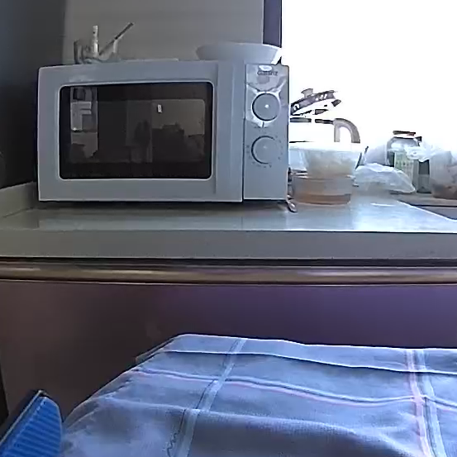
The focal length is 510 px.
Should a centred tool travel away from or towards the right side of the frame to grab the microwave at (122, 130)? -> Away from
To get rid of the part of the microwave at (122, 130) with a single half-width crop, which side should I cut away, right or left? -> Left
